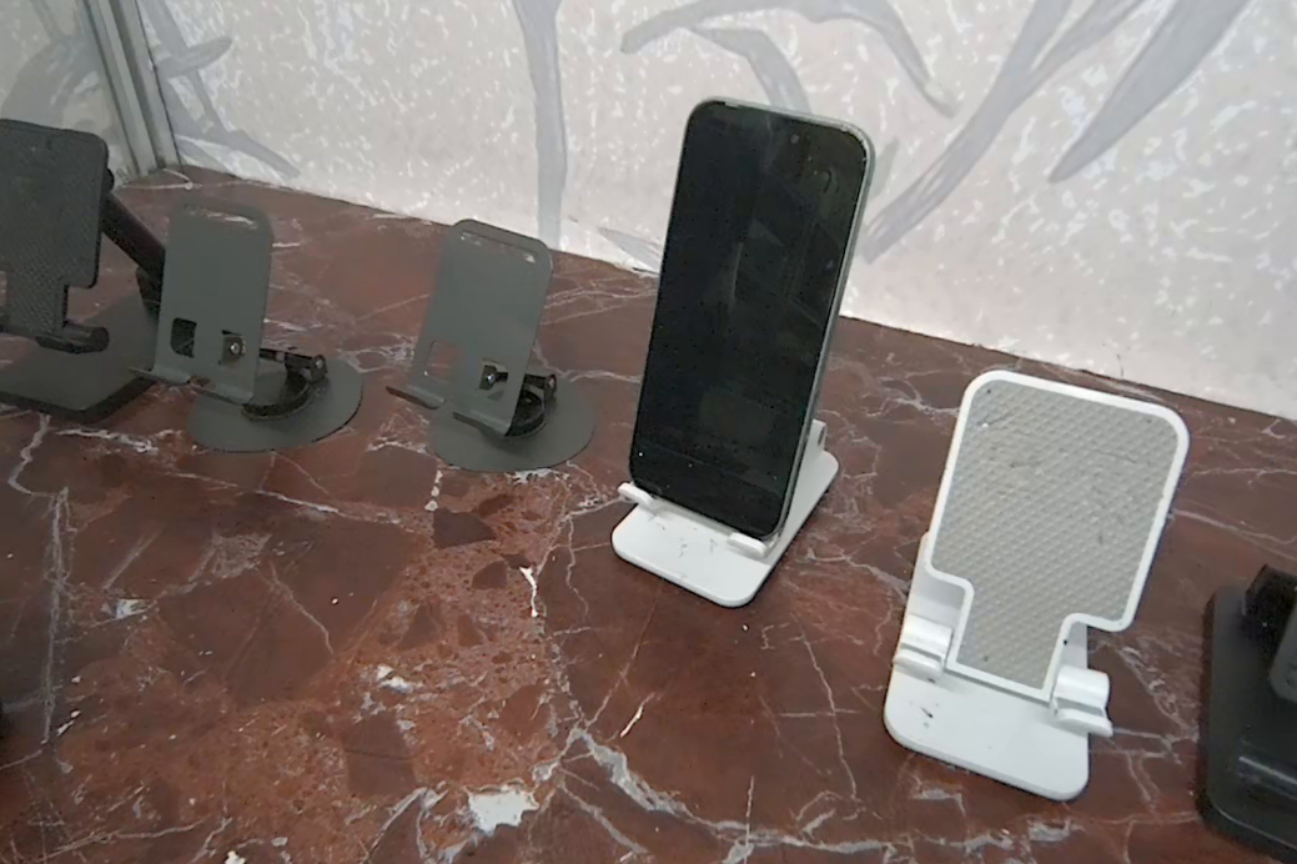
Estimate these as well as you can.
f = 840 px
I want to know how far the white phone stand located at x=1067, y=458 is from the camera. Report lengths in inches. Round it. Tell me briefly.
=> The distance between the lens and the white phone stand located at x=1067, y=458 is 10 inches.
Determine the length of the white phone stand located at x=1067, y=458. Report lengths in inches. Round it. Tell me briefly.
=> The longest side of the white phone stand located at x=1067, y=458 is approximately 5 inches.
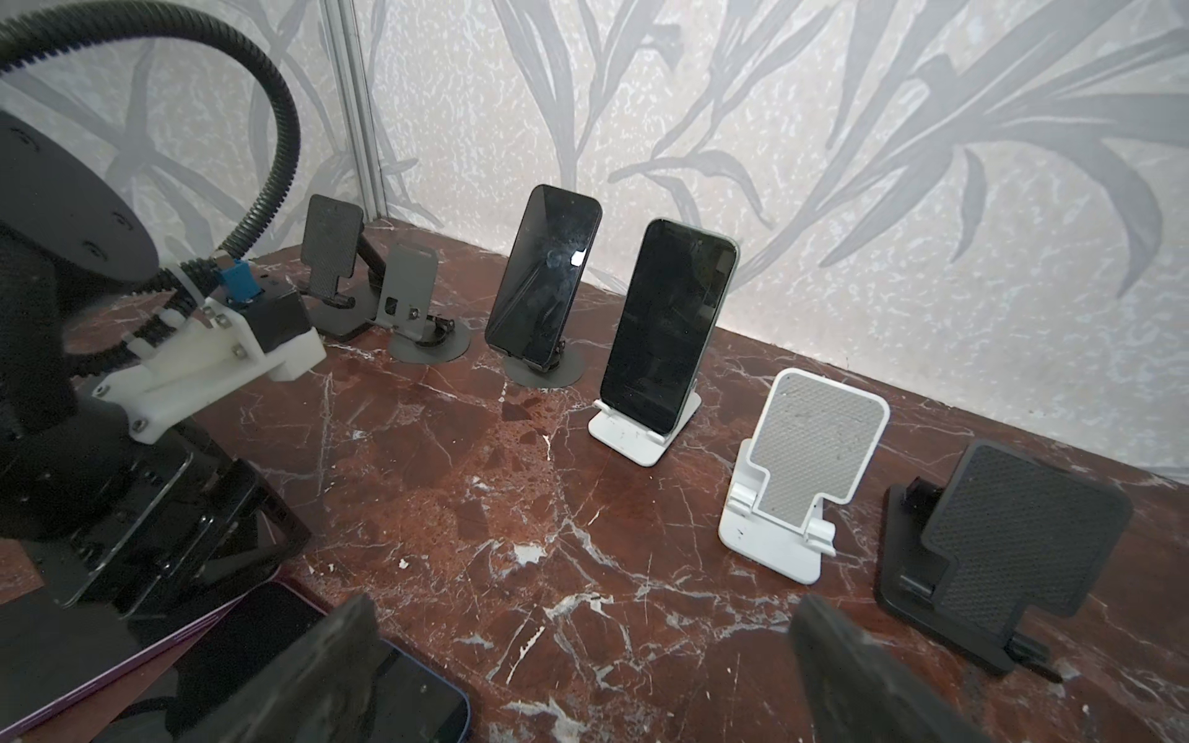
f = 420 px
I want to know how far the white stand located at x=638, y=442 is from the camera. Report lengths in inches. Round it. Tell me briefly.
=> The distance between the lens and the white stand located at x=638, y=442 is 14 inches.
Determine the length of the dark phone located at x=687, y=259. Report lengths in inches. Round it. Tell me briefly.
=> The longest side of the dark phone located at x=687, y=259 is approximately 6 inches.
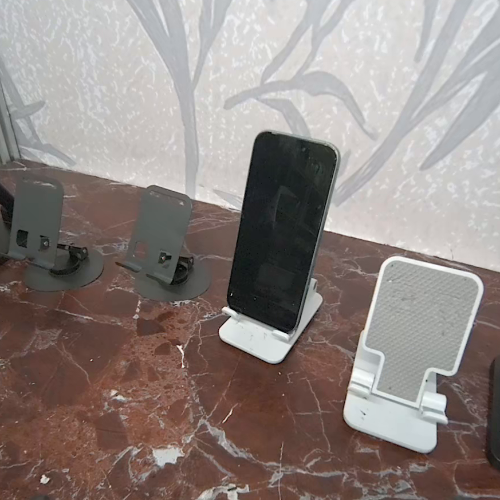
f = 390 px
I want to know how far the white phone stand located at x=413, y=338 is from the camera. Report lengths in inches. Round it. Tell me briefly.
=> The distance between the lens and the white phone stand located at x=413, y=338 is 11 inches.
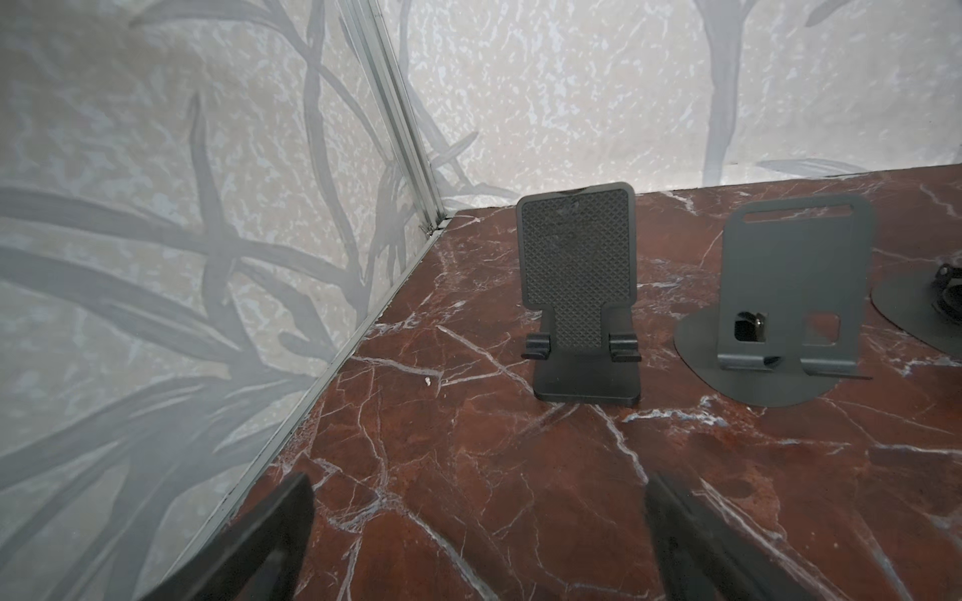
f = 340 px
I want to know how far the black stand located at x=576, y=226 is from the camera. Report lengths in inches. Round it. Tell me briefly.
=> The distance between the lens and the black stand located at x=576, y=226 is 8 inches.
